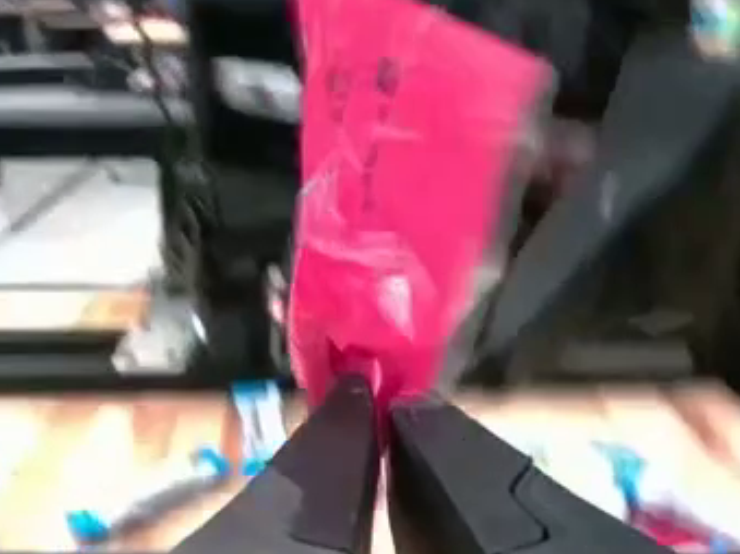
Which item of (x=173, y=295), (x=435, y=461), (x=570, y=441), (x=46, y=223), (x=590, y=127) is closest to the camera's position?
(x=435, y=461)

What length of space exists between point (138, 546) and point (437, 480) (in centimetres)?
33.4

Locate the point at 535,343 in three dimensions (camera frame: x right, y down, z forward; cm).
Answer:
(2.5, 1.0, 11.1)

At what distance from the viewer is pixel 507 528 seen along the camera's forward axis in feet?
0.207

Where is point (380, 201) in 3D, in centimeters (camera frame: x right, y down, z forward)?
(0.1, -1.1, 10.1)

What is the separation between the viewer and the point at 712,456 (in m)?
0.456

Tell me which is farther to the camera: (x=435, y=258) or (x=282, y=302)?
(x=282, y=302)

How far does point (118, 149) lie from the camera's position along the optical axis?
78.2 cm

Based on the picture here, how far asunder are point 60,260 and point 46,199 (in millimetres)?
915

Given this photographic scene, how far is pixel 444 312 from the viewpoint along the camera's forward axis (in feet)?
0.322

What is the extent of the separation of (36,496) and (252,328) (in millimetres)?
177

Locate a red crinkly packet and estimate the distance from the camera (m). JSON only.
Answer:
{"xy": [389, 188], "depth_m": 0.100}

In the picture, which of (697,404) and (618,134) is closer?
(618,134)

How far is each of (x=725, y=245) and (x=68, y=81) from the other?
0.930m

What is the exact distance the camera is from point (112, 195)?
12.797 feet

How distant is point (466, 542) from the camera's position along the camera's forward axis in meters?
0.065

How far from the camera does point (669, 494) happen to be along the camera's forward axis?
1.296 feet

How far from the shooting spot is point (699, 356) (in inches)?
21.36
